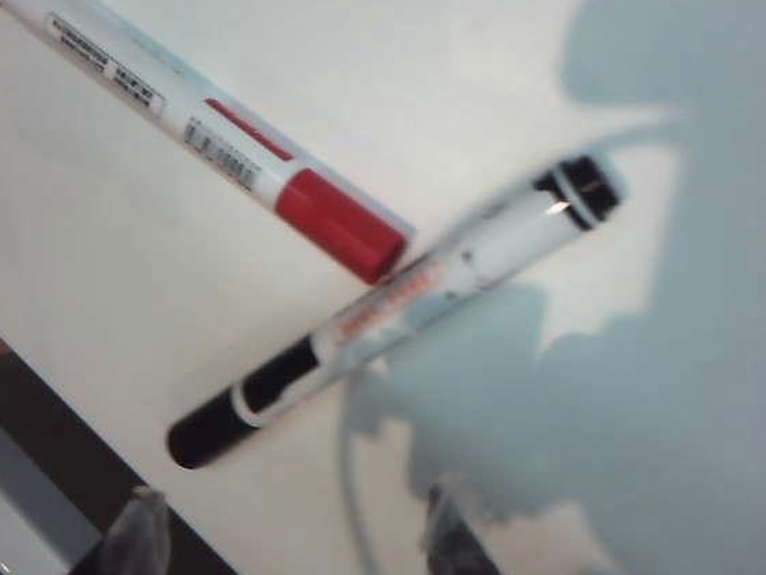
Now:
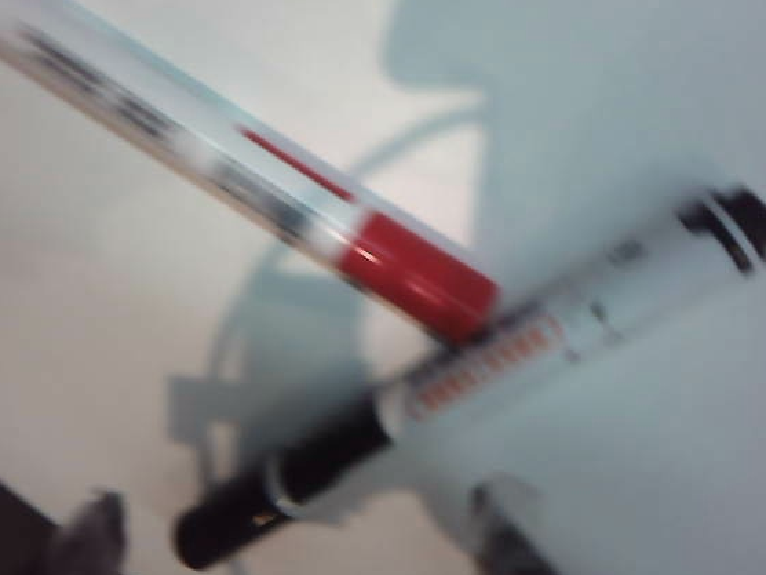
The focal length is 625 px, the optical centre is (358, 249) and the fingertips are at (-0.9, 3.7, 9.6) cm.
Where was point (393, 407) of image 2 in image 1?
[322, 337]
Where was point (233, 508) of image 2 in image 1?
[209, 416]
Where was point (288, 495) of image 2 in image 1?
[248, 407]
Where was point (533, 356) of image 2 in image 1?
[421, 294]
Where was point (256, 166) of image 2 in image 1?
[215, 128]
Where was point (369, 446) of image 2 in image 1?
[306, 368]
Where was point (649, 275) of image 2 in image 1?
[505, 226]
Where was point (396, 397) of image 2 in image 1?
[324, 329]
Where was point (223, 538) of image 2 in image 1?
[211, 444]
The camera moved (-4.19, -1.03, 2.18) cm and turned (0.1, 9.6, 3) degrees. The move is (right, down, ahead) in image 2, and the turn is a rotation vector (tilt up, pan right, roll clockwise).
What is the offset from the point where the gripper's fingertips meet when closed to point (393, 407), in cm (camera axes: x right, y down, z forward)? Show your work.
In image 1: (322, 337)
Lens distortion: small
Corrected for the turn = (322, 337) rotated by (-0.1, -9.6, -3) degrees = (220, 345)
Shift in x = 220 − 393 = -173 px
Pixels from centre = 220 − 358 = -138 px
Depth = (focal length × move right − pixels from centre × move ahead) / shift = (625 × (-4.19) − (-138) × 2.18) / (-173) = (-2618.75 − (-300.84)) / (-173) = -2317.91 / (-173) = 13.4 cm
Right of the camera = (x − centre x) × depth / focal length = (393 − 358) × 13.4 / 625 = 0.8 cm
Down from the camera = (y − centre y) × depth / focal length = (407 − 249) × 13.4 / 625 = 3.4 cm
From the fingertips = (right, down, depth) − fingertips = (0.8, 3.4, 13.4) − (-0.9, 3.7, 9.6) = (1.7, -0.3, 3.8) cm
Between the fingers? no
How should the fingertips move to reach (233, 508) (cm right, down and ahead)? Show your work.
In image 1: (209, 416)
Lens distortion: small
Corrected for the turn = (209, 416) rotated by (-0.1, -9.6, -3) degrees = (102, 437)
Shift in x = 102 − 233 = -131 px
Pixels from centre = 102 − 358 = -256 px
Depth = (focal length × move right − pixels from centre × move ahead) / shift = (625 × (-4.19) − (-256) × 2.18) / (-131) = (-2618.75 − (-558.08)) / (-131) = -2060.67 / (-131) = 15.7 cm
Right of the camera = (x − centre x) × depth / focal length = (233 − 358) × 15.7 / 625 = -3.1 cm
Down from the camera = (y − centre y) × depth / focal length = (508 − 249) × 15.7 / 625 = 6.5 cm
From the fingertips = (right, down, depth) − fingertips = (-3.1, 6.5, 15.7) − (-0.9, 3.7, 9.6) = (-2.2, 2.8, 6.1) cm
Between the fingers? no
